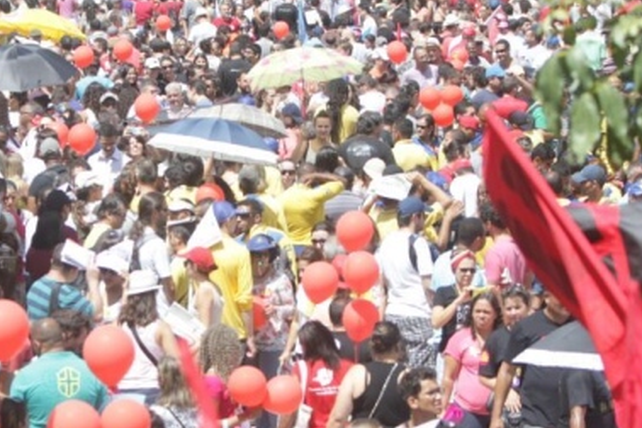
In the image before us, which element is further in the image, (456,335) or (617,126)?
(456,335)

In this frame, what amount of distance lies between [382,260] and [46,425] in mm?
3357

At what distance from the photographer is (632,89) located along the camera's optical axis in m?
5.89

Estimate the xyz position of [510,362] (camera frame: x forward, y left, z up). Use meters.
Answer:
(10.61, -0.85, -0.67)

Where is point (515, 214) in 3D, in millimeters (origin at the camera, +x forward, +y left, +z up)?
(5804, -475, -2)

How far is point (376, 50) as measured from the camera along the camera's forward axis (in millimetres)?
25968

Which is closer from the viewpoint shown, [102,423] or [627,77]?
[627,77]

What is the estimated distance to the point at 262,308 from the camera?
1225 cm

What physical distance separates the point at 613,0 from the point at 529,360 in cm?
449

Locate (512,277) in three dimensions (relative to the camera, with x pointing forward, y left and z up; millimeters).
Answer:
(12328, -993, -332)

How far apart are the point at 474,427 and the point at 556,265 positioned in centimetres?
479

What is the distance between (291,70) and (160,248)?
7.29m

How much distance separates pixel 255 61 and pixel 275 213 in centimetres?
1104

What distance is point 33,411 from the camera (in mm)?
9783

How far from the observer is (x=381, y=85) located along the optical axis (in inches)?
831

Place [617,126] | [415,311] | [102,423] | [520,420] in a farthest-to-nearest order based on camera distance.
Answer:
[415,311], [520,420], [102,423], [617,126]

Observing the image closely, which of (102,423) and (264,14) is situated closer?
(102,423)

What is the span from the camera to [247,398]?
1032 cm

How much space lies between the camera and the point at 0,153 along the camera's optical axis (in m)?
15.5

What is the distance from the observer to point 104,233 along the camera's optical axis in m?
12.9

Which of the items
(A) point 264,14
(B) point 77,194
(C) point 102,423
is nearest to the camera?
(C) point 102,423

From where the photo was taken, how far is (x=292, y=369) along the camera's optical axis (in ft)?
39.2

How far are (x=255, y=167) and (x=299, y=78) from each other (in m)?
4.23
